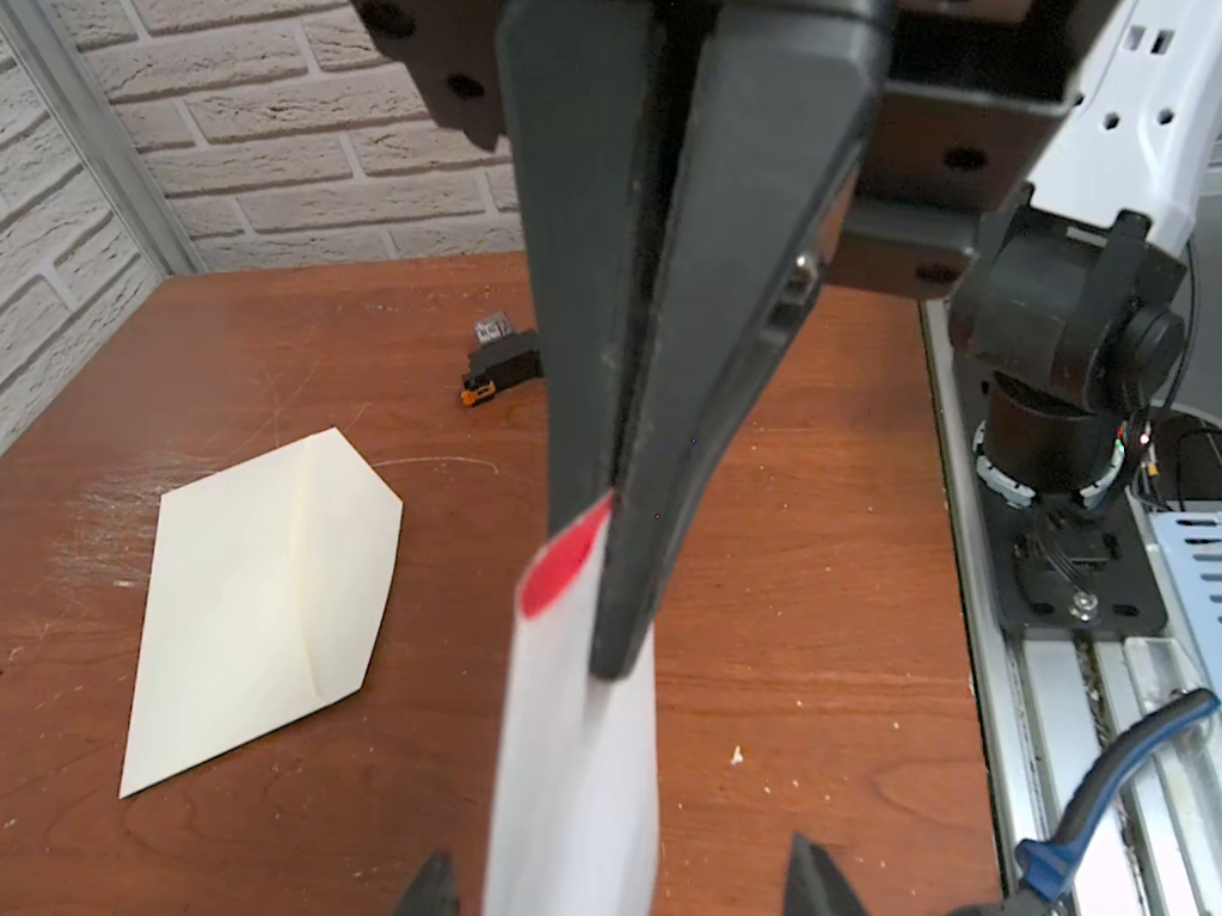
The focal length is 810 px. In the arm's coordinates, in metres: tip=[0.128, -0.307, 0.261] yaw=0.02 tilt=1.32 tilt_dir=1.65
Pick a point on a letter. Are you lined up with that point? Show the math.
Letter: pixel (578, 831)
Going straight down, the gripper lands at: (618, 891)
Offset right in the picture ~ -0.003 m
Offset up in the picture ~ 0.003 m
Picture right, in the arm's axes = (cos(yaw), sin(yaw)) = (cos(0.02), sin(0.02)) = (1.000, 0.020)
Picture up, in the arm's axes = (-sin(yaw), cos(yaw)) = (-0.020, 1.000)
Move = offset right * picture right + offset up * picture up = -0.003 * (1.000, 0.020) + 0.003 * (-0.020, 1.000) = (-0.003, 0.003) m
Target = tip + move = (0.128, -0.307) + (-0.003, 0.003) = (0.125, -0.304) m
Length of the move = sqrt((-0.003)**2 + 0.003**2) = 0.004 m
Lined up (within 0.02 m)? 0.004 < 0.02, so yes
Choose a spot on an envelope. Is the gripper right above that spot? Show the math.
Envelope: pixel (256, 607)
Going straight down, the gripper lands at: (618, 891)
Offset right in the picture ~ -0.271 m
Offset up in the picture ~ 0.259 m
Picture right, in the arm's axes = (cos(yaw), sin(yaw)) = (cos(0.02), sin(0.02)) = (1.000, 0.020)
Picture up, in the arm's axes = (-sin(yaw), cos(yaw)) = (-0.020, 1.000)
Move = offset right * picture right + offset up * picture up = -0.271 * (1.000, 0.020) + 0.259 * (-0.020, 1.000) = (-0.276, 0.254) m
Target = tip + move = (0.128, -0.307) + (-0.276, 0.254) = (-0.148, -0.053) m
Length of the move = sqrt((-0.276)**2 + 0.254**2) = 0.375 m
Lined up (within 0.02 m)? 0.375 >= 0.02, so no
